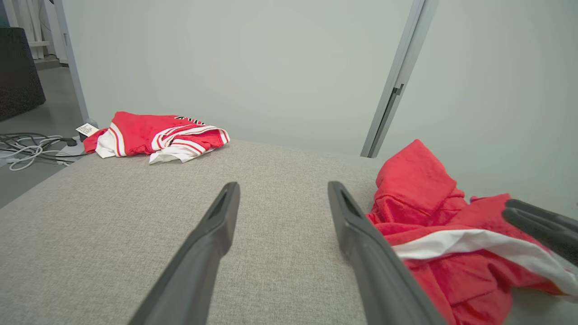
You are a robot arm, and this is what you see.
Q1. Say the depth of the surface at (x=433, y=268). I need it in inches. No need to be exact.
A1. ~8 in

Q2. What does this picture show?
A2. A gripper's dark fingers reach over a grey-beige surface with red and white garments lying on it, in front of pale panels and with some cables at the left.

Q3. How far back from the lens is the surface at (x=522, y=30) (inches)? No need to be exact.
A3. ~24 in

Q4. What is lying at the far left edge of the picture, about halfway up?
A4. It is a tangle of black and white cables.

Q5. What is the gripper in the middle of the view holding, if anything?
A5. The gripper in the middle isn't holding anything; its two fingers are open with nothing between them.

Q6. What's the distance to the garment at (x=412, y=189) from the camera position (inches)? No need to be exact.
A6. ~10 in

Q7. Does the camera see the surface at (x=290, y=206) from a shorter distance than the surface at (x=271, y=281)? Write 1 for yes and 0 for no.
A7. 0

